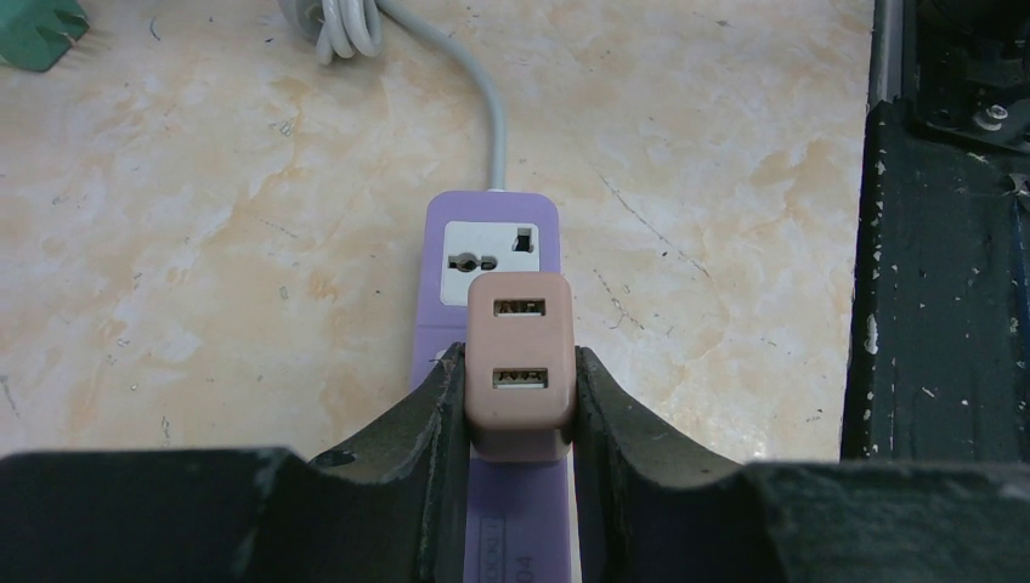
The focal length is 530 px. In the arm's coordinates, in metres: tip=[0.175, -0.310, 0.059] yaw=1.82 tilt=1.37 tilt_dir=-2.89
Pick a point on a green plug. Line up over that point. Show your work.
Green plug: at (44, 24)
Where the gripper would land: (523, 359)
Offset right in the picture ≈ -0.224 m
Offset up in the picture ≈ 0.170 m
Picture right, in the arm's axes = (cos(yaw), sin(yaw)) = (cos(1.82), sin(1.82)) = (-0.247, 0.969)
Picture up, in the arm's axes = (-sin(yaw), cos(yaw)) = (-0.969, -0.247)
Move = offset right * picture right + offset up * picture up = -0.224 * (-0.247, 0.969) + 0.170 * (-0.969, -0.247) = (-0.109, -0.259) m
New position = tip + move = (0.175, -0.310) + (-0.109, -0.259) = (0.066, -0.569) m
Distance to move = sqrt((-0.109)^2 + (-0.259)^2) = 0.281 m
Lined up to begin with (within 0.02 m)? 0.281 >= 0.02, so no
